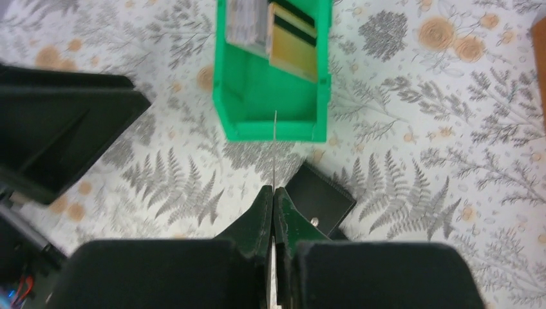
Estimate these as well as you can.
pixel (527, 272) camera depth = 303 mm
pixel (286, 22) camera depth = 305 mm
pixel (408, 134) camera depth = 331 mm
pixel (181, 139) camera depth = 385 mm
pixel (166, 17) camera depth = 398 mm
